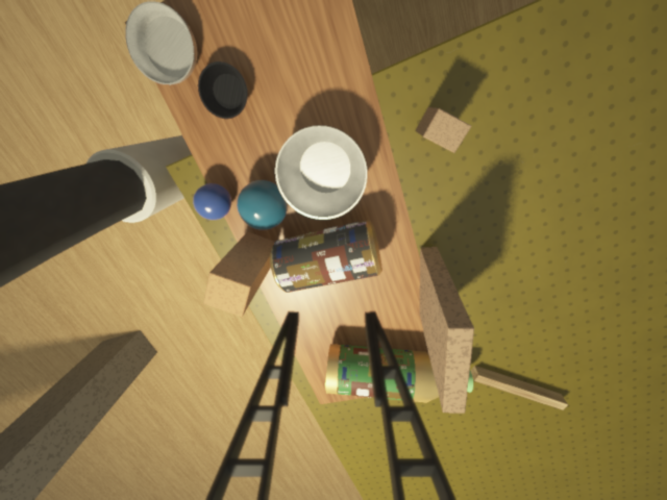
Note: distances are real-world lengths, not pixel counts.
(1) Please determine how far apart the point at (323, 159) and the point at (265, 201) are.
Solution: 8.1 centimeters
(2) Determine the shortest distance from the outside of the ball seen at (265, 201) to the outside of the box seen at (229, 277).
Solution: 2.6 centimeters
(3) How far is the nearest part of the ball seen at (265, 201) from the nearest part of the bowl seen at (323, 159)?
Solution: 0.7 centimeters
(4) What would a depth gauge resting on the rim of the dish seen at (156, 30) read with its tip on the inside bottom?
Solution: 1.7 centimeters
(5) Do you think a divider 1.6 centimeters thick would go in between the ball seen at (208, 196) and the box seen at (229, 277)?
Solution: yes
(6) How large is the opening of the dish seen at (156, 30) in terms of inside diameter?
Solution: 6.6 centimeters
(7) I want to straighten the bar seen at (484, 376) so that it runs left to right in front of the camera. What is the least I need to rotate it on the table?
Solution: 18 deg
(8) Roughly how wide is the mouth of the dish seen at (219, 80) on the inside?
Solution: 4.8 centimeters
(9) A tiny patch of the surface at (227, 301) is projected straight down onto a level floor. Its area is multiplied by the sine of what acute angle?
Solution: 90 deg
